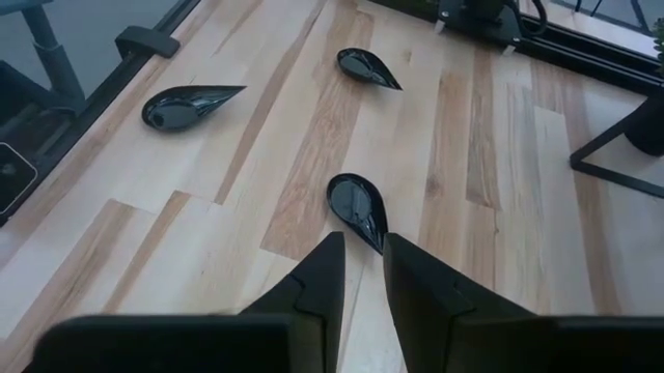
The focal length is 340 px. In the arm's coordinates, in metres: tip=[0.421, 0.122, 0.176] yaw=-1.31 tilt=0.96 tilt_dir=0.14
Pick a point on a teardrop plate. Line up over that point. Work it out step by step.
Teardrop plate: at (357, 207)
Where the gripper would land: (307, 340)
Gap right in the image ≈ 0.038 m
Gap up in the image ≈ 0.109 m
Image right, in the arm's axes = (cos(yaw), sin(yaw)) = (cos(-1.31), sin(-1.31)) = (0.258, -0.966)
Image up, in the arm's axes = (-sin(yaw), cos(yaw)) = (0.966, 0.258)
Move = gap right × image right + gap up × image up = 0.038 × (0.258, -0.966) + 0.109 × (0.966, 0.258) = (0.115, -0.009) m
New position = tip + move = (0.421, 0.122) + (0.115, -0.009) = (0.536, 0.113) m
Length of the move = √(0.115² + (-0.009)²) = 0.115 m
Lined up before the move (within 0.02 m)? 0.115 ≥ 0.02, so no
